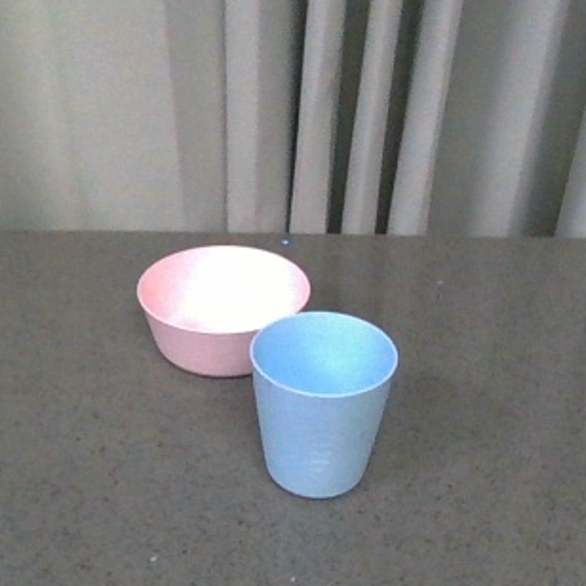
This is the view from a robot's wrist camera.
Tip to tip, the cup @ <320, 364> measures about 103 millimeters.
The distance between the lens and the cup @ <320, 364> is 436 millimeters.
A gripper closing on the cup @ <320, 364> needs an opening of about 65 millimeters.
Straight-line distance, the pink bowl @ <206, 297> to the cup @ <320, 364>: 164 millimeters.
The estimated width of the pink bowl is 107 millimeters.
